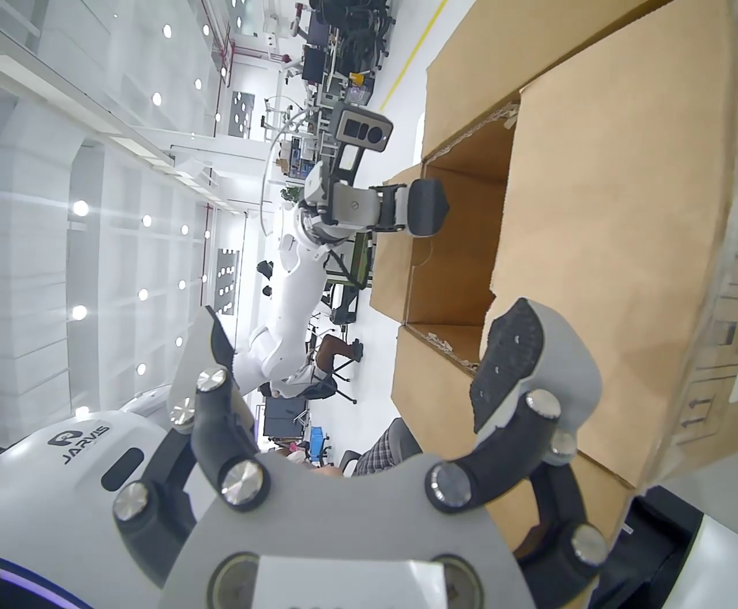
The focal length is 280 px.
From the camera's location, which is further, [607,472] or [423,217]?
[423,217]

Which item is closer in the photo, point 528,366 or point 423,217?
point 528,366

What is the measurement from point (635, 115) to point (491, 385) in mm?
155

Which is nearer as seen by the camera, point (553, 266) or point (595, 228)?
point (595, 228)

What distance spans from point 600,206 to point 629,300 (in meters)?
0.05

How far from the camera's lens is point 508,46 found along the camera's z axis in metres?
0.20

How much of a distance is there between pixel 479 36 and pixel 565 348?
12.38 inches

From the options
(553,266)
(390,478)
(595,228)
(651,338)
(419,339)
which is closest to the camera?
(390,478)

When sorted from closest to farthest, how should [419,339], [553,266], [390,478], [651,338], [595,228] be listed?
[390,478] → [651,338] → [595,228] → [553,266] → [419,339]

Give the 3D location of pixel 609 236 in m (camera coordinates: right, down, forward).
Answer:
(0.130, -0.032, 0.134)

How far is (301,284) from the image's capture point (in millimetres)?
417

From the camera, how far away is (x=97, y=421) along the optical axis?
1.140 ft

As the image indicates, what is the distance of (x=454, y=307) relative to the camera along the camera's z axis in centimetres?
43.6

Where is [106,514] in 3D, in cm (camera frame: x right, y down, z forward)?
(-27.1, 23.2, 26.6)

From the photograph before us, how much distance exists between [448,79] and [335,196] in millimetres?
193

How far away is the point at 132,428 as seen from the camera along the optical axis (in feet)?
1.20

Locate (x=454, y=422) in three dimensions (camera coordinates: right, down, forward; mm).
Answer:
(89, 120, 259)

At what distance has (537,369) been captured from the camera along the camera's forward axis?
72mm

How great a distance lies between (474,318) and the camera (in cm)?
44.8

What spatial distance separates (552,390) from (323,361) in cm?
356.7

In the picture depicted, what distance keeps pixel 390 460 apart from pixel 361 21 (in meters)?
4.85

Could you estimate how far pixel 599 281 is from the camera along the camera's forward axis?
0.458 feet

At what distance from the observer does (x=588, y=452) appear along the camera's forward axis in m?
0.14
